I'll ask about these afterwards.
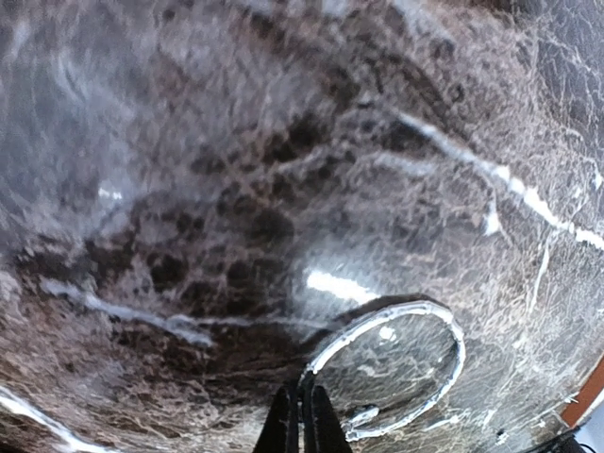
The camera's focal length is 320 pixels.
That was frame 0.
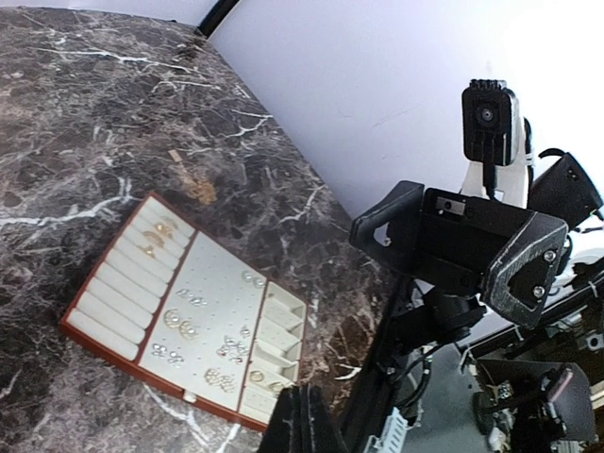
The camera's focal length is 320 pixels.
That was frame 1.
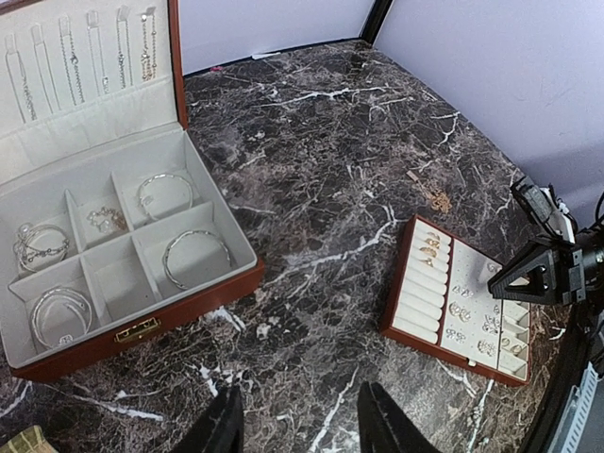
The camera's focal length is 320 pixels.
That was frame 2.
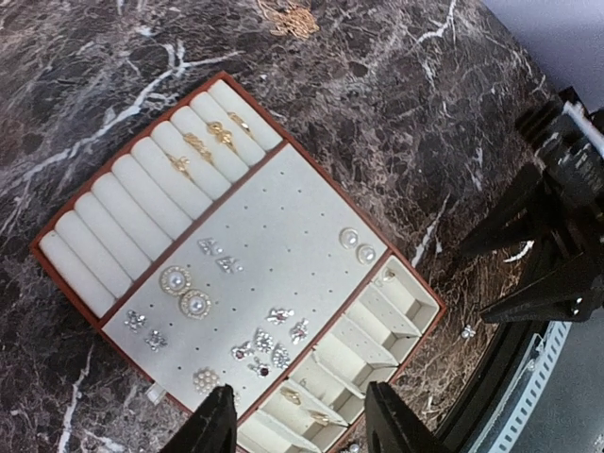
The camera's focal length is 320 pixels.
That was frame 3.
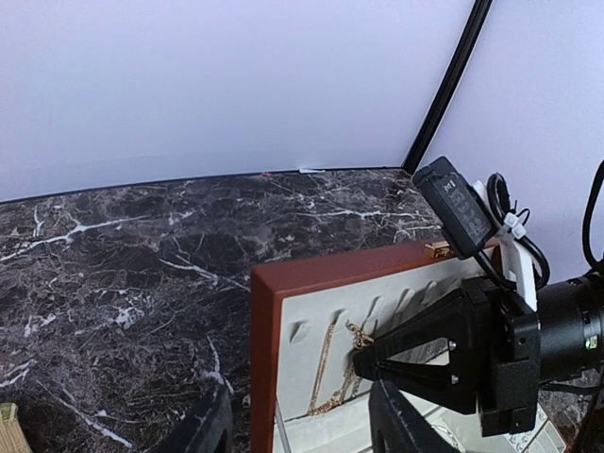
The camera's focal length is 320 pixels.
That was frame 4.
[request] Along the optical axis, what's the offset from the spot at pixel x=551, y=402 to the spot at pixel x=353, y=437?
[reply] -0.116 m
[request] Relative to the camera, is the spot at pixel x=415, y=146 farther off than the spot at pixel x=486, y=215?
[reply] Yes
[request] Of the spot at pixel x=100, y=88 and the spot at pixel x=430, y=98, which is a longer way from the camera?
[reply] The spot at pixel x=430, y=98
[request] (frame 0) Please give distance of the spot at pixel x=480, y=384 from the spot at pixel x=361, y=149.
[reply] 0.135 m
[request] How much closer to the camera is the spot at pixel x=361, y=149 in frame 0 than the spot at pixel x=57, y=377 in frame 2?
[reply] 0.142 m
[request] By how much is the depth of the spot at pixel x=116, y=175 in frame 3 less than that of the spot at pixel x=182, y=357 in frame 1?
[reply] 0.066 m
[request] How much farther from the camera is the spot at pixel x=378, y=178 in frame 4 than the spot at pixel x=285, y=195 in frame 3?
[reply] 0.550 m
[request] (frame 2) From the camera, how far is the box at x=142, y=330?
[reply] 0.217 m
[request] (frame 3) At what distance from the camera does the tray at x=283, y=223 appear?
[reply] 0.178 m
